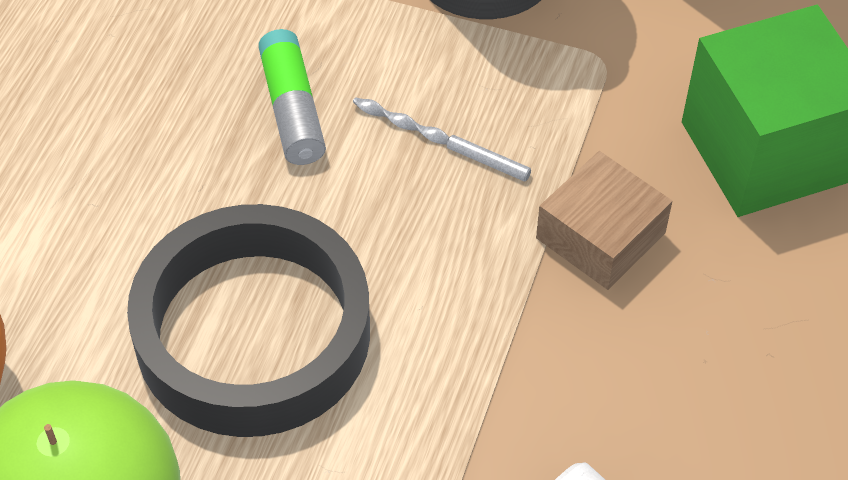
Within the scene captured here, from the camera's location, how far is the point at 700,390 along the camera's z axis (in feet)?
2.17

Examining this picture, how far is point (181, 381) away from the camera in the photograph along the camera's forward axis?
24.89 inches

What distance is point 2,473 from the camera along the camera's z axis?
1.839 feet

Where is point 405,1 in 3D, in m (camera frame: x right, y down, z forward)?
(-0.009, -0.113, 0.780)

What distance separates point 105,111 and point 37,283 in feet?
0.31

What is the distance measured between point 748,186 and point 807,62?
5.7 cm

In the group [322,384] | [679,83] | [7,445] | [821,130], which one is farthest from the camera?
[679,83]

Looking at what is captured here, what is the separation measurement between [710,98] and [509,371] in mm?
147

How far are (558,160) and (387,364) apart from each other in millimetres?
128

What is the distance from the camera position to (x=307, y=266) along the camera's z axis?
0.69m

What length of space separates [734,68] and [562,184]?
8.6cm

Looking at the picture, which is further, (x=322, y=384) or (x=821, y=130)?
(x=821, y=130)

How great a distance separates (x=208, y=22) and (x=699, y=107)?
23.1 centimetres

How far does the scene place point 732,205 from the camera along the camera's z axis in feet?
2.33

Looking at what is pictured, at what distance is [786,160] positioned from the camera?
2.251ft

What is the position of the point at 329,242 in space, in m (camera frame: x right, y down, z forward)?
(-0.038, 0.001, 0.670)

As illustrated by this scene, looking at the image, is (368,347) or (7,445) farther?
(368,347)

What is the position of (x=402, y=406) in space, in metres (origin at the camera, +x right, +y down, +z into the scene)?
(-0.009, 0.066, 0.654)

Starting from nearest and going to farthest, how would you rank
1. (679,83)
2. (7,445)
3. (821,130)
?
(7,445)
(821,130)
(679,83)

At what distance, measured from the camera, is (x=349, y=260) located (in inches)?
26.17

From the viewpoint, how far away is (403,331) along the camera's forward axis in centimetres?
67.4

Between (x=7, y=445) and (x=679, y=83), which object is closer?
(x=7, y=445)

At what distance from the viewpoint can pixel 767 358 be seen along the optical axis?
2.194 ft
